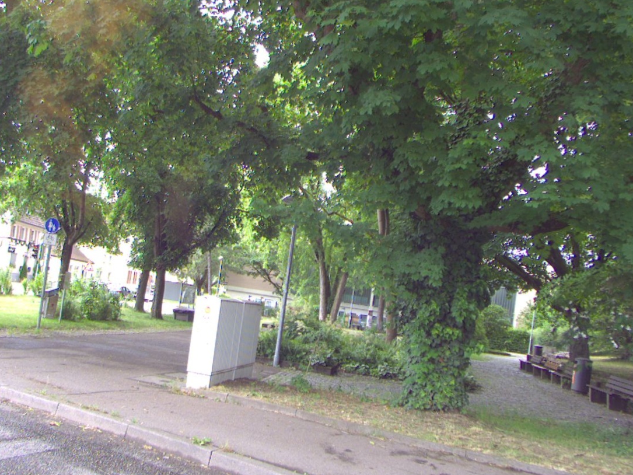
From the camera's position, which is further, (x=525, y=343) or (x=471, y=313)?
(x=525, y=343)

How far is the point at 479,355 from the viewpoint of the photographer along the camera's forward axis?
826 centimetres

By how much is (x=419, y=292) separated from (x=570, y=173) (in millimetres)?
3059

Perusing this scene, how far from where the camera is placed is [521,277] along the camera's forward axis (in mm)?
28099

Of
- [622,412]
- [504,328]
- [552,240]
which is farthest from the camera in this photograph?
[504,328]

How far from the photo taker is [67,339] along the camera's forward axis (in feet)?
44.7

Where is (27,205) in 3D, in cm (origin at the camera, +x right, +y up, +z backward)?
(-1312, 143, -2493)

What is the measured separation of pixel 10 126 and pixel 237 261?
40669mm

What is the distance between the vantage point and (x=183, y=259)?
26.6 m

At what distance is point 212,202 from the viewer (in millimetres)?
25071

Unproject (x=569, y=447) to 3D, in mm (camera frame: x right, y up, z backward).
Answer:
(3371, -2737, -8019)

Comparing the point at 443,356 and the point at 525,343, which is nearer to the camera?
the point at 443,356

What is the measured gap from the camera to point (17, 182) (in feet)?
81.6

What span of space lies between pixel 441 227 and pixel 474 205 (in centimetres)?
172

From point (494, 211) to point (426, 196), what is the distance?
1850 millimetres

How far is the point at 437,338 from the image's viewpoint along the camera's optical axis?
863 centimetres

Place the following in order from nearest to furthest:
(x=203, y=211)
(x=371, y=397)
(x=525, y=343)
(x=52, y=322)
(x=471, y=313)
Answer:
(x=471, y=313)
(x=371, y=397)
(x=52, y=322)
(x=203, y=211)
(x=525, y=343)

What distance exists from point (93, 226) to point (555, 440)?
28.7m

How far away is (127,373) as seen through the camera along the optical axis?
30.3 feet

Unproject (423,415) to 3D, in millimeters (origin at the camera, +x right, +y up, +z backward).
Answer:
(1510, -2459, -8326)

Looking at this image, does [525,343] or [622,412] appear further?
[525,343]

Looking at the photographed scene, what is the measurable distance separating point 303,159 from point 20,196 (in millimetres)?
21523

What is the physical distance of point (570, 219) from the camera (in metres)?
7.46
